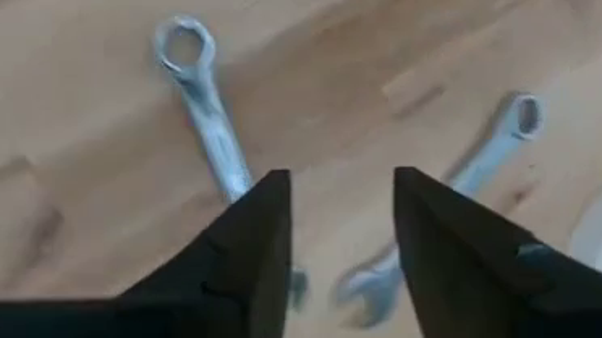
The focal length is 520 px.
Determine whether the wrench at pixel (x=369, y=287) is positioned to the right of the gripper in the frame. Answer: Yes.
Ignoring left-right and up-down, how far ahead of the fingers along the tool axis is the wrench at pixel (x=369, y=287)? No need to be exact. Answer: 84 mm.
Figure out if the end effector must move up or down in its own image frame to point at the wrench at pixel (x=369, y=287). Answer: Down.
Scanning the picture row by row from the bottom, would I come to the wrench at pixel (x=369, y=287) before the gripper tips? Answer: Yes.
